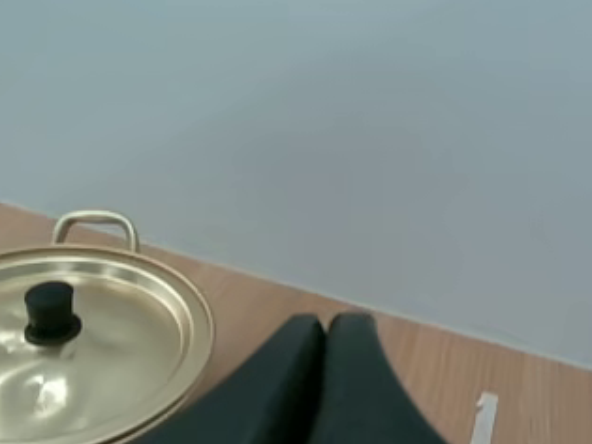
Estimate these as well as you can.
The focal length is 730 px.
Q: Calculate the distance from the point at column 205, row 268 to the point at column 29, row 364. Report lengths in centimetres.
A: Close to 23.0 cm.
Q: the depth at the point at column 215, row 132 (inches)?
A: 22.0 in, roughly.
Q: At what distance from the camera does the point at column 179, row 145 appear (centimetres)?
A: Depth: 57.7 cm.
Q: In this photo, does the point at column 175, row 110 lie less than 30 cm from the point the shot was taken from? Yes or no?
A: no
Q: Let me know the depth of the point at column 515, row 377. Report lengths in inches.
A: The camera is 20.5 in from the point at column 515, row 377.
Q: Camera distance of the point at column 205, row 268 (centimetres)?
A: Close to 61.2 cm.
